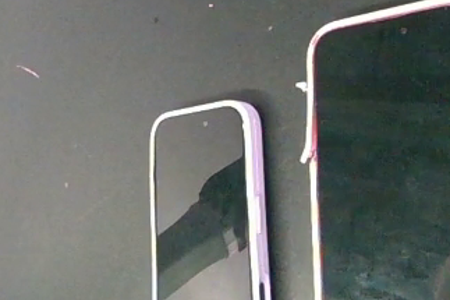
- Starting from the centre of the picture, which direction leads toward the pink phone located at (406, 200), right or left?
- right
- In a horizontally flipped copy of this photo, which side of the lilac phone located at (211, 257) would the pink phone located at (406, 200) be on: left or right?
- left
